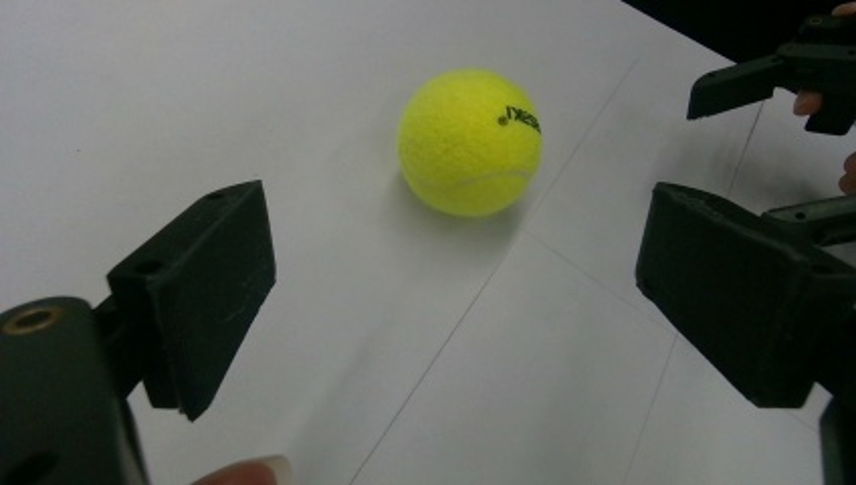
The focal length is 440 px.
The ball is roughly sixty-two millimetres across.
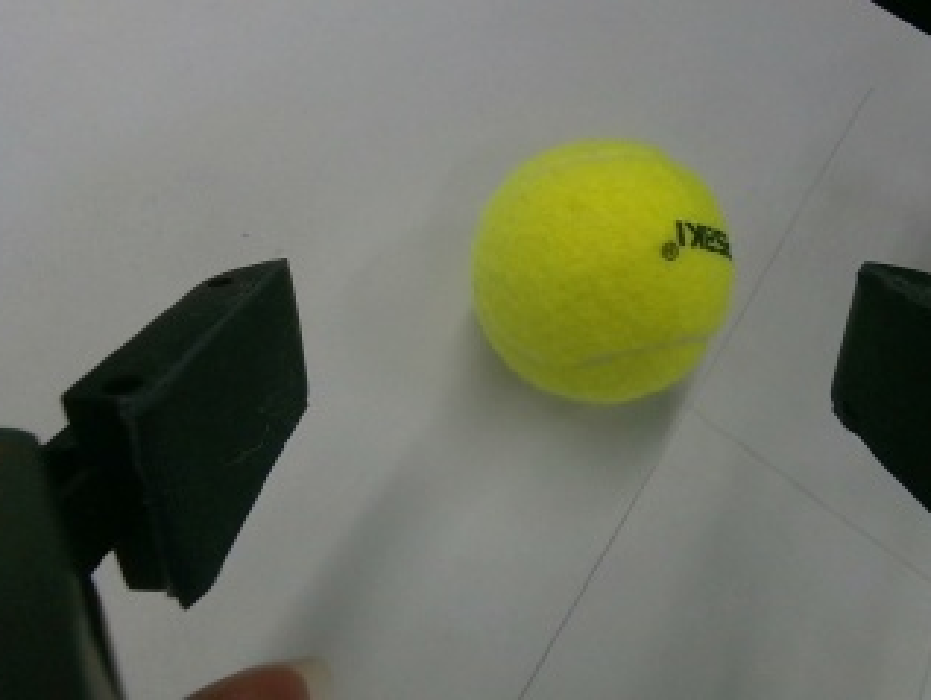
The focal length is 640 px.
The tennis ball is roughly sixty-two millimetres across.
